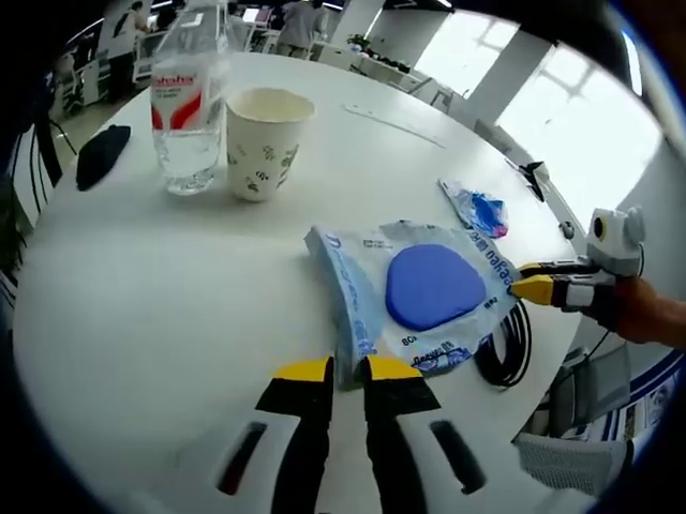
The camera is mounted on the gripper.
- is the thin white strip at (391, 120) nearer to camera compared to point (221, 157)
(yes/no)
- No
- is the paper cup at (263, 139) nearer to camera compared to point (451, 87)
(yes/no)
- Yes
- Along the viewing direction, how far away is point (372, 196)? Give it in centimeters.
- It's roughly 24.2 cm from the lens.
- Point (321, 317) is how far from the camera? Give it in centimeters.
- Approximately 14.7 cm.
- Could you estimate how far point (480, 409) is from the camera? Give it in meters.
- Point (480, 409) sits about 0.147 m away.
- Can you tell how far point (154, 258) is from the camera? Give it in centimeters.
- That's 11.7 cm.
